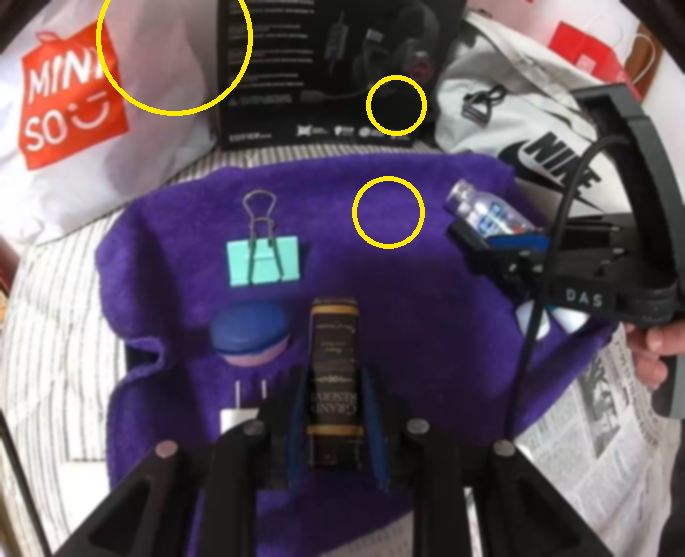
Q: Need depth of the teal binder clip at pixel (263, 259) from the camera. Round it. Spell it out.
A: Six inches
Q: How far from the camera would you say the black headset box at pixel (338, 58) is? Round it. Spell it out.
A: Eight inches
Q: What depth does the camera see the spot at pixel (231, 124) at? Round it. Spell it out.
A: Nine inches
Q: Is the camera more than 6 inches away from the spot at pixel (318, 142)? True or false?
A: True
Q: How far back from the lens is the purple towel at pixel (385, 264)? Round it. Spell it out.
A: Eight inches
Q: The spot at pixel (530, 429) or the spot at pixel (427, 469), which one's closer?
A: The spot at pixel (427, 469)
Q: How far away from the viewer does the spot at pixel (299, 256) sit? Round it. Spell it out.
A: Seven inches
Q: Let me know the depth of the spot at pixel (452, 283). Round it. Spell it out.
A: Eight inches
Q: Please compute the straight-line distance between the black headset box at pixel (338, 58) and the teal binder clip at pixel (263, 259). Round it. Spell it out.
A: Seven inches
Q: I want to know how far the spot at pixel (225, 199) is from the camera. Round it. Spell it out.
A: Seven inches
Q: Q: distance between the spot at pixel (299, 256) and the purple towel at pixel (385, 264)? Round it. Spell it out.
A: Two inches
